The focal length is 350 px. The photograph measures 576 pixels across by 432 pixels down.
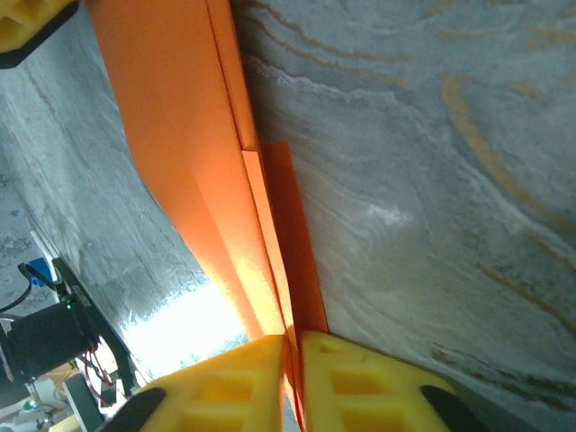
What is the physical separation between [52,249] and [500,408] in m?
0.54

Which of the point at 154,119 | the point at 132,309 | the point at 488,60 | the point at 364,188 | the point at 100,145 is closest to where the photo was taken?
the point at 488,60

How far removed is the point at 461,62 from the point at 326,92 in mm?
25

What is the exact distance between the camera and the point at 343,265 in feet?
0.26

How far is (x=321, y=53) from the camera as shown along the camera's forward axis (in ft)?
0.22

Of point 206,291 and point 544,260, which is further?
point 206,291

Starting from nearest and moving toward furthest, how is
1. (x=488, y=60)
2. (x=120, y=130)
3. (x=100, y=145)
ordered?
(x=488, y=60), (x=120, y=130), (x=100, y=145)

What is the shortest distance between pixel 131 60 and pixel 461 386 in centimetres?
13.3

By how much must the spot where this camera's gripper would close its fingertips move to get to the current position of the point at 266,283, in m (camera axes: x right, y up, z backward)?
(-0.007, 0.017, -0.004)

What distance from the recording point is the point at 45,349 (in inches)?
13.40

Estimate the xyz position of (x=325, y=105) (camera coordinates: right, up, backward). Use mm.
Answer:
(7, 22, -69)

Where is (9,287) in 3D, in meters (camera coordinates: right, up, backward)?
(-0.475, -0.121, -0.590)

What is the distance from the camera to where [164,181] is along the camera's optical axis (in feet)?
0.43

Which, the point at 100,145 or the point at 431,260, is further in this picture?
the point at 100,145

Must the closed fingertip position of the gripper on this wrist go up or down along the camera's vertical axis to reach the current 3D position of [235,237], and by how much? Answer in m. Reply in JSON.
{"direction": "up", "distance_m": 0.029}

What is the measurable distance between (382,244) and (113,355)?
33.3cm

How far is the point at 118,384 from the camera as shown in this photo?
0.34m

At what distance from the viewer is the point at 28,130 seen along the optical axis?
316 millimetres

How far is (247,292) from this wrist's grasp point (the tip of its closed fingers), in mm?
23

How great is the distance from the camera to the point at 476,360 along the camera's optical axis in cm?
6.2

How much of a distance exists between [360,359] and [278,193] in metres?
0.04

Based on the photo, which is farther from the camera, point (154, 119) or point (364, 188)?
point (154, 119)

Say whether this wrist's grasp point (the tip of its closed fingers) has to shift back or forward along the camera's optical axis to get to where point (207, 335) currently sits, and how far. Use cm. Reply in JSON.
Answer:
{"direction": "forward", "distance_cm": 6.0}

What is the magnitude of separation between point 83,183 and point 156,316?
0.338 feet

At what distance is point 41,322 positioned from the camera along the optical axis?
0.35 metres

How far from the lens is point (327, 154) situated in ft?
0.24

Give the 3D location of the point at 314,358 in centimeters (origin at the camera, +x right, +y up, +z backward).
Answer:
(0.5, -3.0, -7.5)
